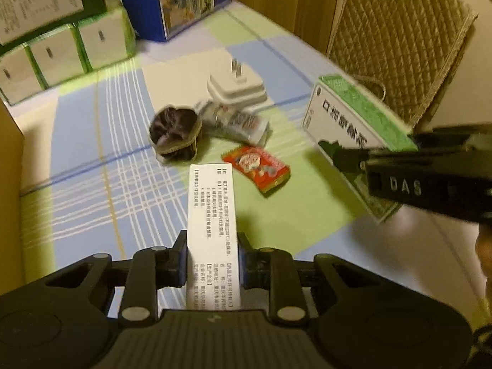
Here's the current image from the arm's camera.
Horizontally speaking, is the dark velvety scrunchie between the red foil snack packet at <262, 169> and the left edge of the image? yes
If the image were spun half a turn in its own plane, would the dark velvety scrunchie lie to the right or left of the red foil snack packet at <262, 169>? right
